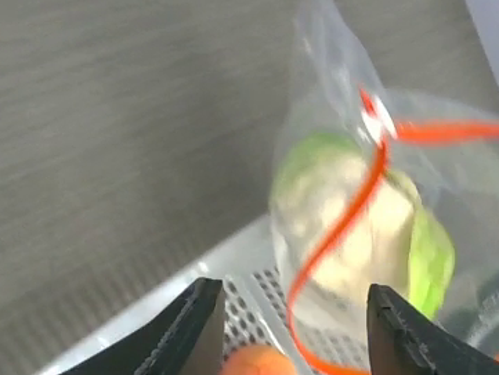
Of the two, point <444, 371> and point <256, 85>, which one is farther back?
point <256, 85>
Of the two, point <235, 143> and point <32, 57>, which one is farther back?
point <235, 143>
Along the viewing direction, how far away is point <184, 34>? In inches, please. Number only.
19.3
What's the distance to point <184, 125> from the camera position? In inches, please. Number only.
18.8
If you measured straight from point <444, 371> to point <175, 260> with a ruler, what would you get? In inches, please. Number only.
15.2
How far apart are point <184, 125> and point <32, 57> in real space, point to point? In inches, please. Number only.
4.9
